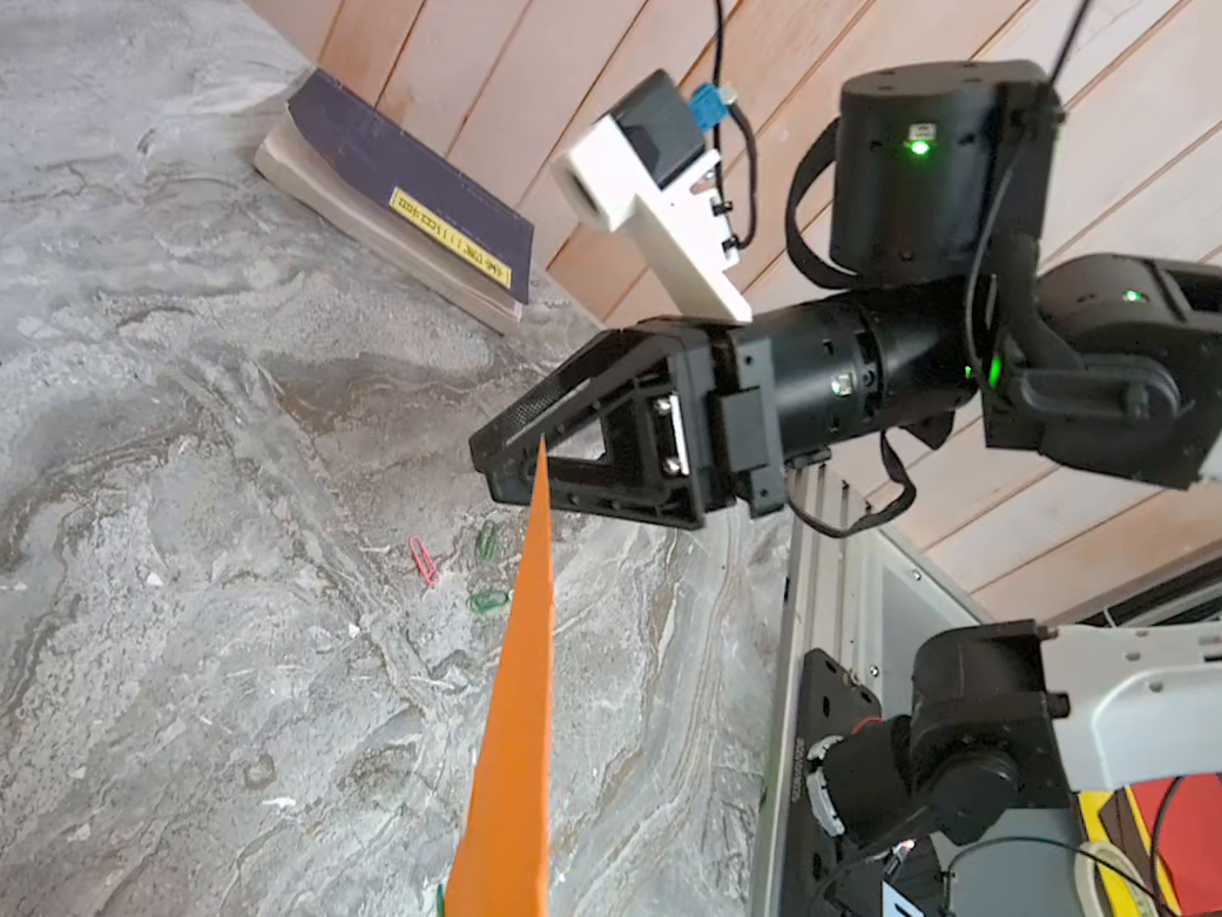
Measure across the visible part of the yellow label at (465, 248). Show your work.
Actual size: about 9.0 cm
Endpoints: (391, 195), (512, 281)
Apparent size = sqrt((512 - 391)^2 + (281 - 195)^2) = 148 px
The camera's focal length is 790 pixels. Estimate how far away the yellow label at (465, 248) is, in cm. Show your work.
Depth = focal length * actual size / apparent size = 790 * 9.0 / 148 = 48.0 cm
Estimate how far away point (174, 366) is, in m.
0.370
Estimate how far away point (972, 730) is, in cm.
39.7
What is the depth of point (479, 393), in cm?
48.4
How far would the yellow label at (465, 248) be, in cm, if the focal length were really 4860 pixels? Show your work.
Depth = focal length * actual size / apparent size = 4860 * 9.0 / 148 = 295.5 cm
